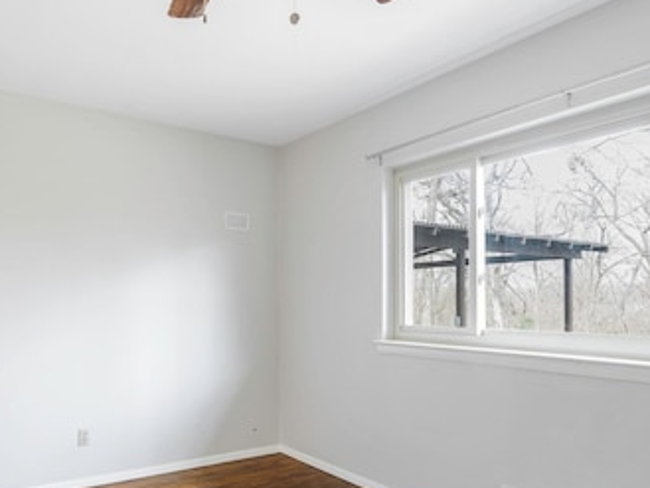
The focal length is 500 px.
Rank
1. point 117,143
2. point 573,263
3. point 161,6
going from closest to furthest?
point 161,6, point 573,263, point 117,143

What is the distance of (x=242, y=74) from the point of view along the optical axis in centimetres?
285

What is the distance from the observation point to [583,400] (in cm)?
234

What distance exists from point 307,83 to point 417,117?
659 millimetres

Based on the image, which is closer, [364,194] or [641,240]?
[641,240]

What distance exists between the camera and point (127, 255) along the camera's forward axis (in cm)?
320

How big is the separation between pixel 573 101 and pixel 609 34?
265 millimetres

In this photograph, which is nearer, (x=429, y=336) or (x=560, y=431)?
(x=560, y=431)

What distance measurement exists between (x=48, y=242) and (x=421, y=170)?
232 cm

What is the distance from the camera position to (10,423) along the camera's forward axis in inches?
101

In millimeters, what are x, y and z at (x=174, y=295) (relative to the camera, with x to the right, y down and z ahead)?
(-1083, 370, 3420)

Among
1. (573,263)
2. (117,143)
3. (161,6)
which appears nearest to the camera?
(161,6)

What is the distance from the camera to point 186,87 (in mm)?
2957

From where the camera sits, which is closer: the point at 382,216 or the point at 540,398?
the point at 540,398

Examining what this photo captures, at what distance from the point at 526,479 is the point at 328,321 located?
1.54m

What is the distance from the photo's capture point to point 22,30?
7.29 feet

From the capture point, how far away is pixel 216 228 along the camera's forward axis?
146 inches

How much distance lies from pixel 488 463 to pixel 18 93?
10.9 feet

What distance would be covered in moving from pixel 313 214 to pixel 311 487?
6.20 feet

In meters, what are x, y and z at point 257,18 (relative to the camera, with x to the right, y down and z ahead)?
(-0.33, -0.98, 2.34)

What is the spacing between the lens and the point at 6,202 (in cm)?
272

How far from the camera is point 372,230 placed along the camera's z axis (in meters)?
3.33

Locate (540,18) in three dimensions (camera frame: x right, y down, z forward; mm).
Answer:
(884, -953, 2562)
